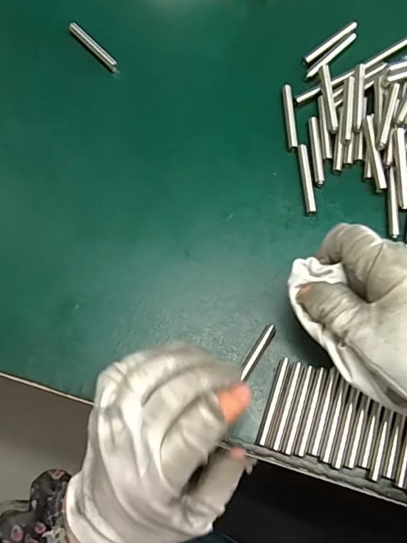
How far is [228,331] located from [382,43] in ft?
0.911

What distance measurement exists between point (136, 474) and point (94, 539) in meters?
0.060

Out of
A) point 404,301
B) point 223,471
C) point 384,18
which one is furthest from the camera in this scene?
point 384,18

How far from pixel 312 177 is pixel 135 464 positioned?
23.6 centimetres

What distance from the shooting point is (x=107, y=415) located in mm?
243

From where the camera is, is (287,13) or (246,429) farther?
(287,13)

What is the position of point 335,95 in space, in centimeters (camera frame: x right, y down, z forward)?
(10.4, -13.7, 35.7)

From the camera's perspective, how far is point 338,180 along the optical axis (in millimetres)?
340

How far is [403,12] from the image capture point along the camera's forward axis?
1.282ft

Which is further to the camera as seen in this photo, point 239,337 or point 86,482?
point 239,337

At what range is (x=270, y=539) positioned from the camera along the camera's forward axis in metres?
0.481

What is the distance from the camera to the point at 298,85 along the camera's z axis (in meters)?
0.371

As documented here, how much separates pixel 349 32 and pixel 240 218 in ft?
0.638

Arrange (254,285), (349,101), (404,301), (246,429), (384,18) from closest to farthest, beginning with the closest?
(404,301) < (246,429) < (254,285) < (349,101) < (384,18)

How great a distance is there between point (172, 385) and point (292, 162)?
0.205 metres

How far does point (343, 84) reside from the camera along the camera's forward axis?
36.0cm

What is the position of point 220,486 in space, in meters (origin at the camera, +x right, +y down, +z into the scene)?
(0.010, 0.120, 0.236)

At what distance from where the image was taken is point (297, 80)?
1.223 ft

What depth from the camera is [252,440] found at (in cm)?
27.3

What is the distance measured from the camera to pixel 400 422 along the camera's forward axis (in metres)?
0.263

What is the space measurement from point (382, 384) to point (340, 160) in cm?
18.0

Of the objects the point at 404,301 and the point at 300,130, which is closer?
the point at 404,301

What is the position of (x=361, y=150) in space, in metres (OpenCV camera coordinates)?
(0.121, -0.091, 0.340)
